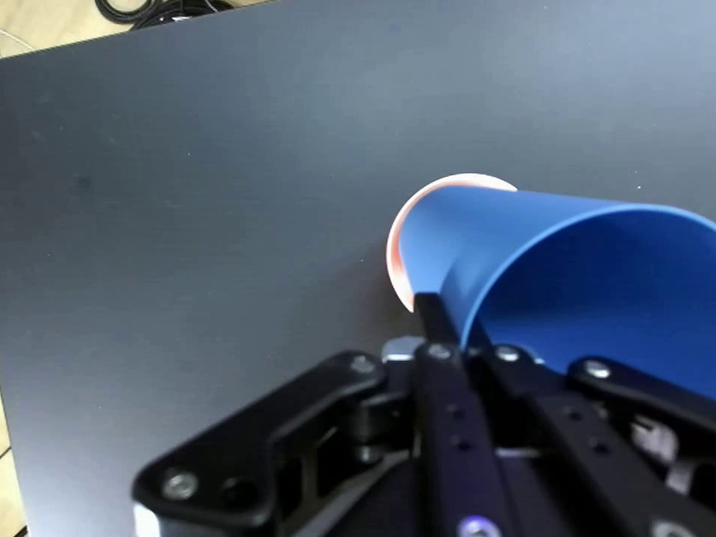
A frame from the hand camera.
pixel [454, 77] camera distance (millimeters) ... 464
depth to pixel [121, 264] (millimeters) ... 473
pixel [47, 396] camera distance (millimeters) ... 478
